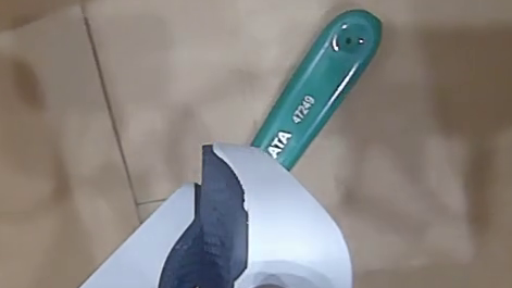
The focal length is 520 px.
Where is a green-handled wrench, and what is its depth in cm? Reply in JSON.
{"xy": [319, 83], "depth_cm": 19.3}
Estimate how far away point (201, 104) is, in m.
0.216
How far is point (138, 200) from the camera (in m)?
0.234
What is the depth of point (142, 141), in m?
0.226
